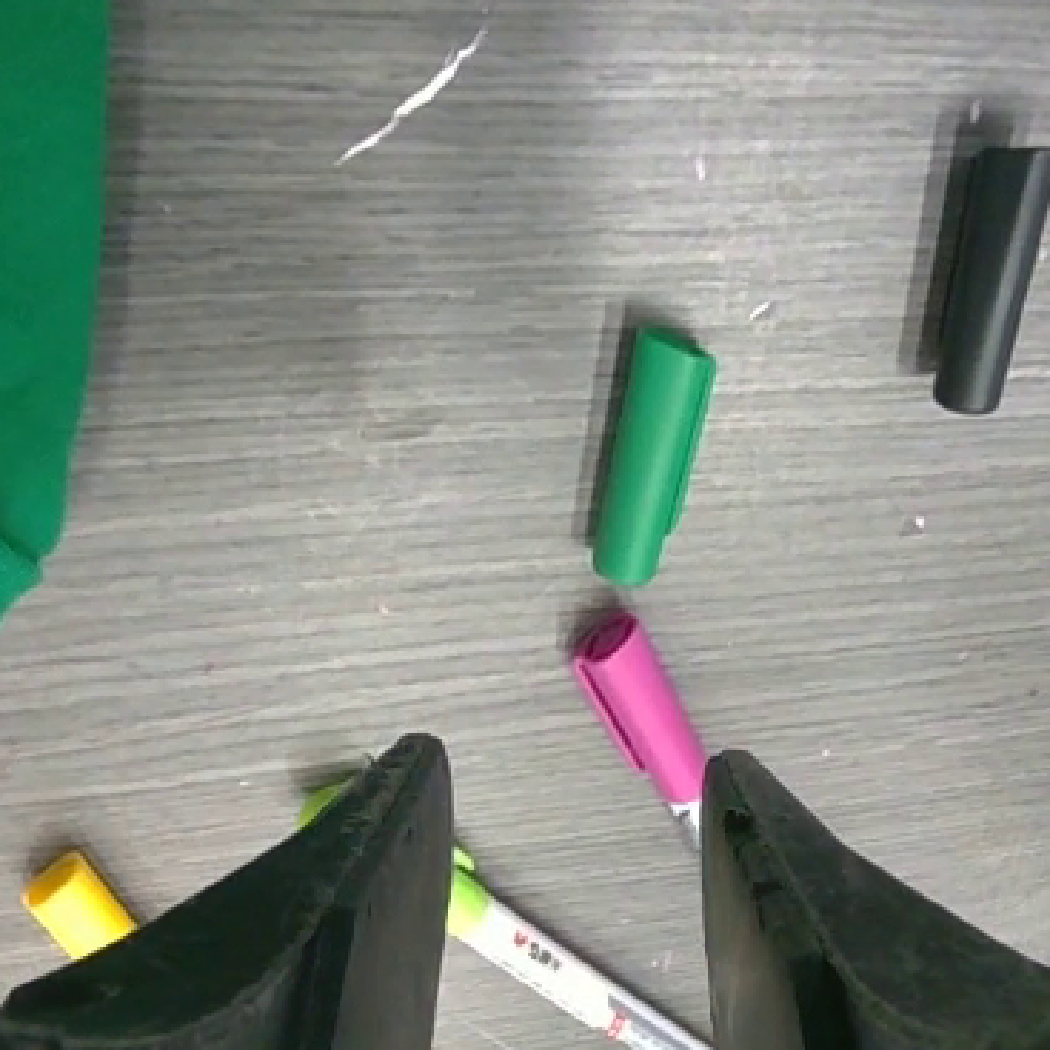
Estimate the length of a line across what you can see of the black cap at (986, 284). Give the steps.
Real size ≈ 4.0 cm
Opposite edges: (955, 412), (1019, 149)
Apparent size = √((1019 − 955)² + (412 − 149)²) = 271 px
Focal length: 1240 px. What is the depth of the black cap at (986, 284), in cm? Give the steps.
Depth = focal length × real size / apparent size = 1240 × 4.0 / 271 = 18.3 cm
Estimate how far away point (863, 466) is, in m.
0.213
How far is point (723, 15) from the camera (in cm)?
16.7
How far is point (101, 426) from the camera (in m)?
0.178
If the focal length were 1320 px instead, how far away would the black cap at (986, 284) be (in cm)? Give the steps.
Depth = focal length × real size / apparent size = 1320 × 4.0 / 271 = 19.5 cm
